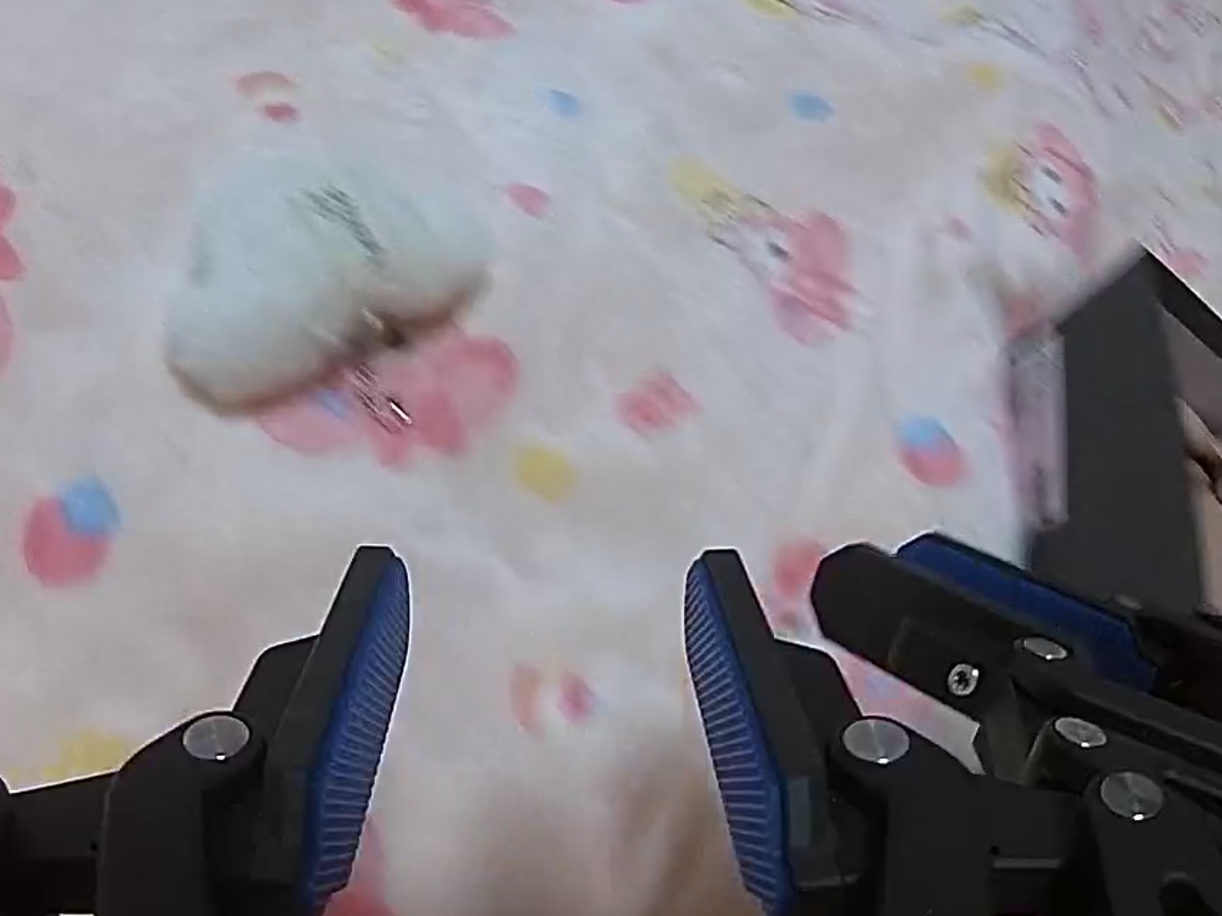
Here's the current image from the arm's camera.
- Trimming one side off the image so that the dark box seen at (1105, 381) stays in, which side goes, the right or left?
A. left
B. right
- A
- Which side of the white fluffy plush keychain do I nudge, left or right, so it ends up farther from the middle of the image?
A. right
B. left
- A
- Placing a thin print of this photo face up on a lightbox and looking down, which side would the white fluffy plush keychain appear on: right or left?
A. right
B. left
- B
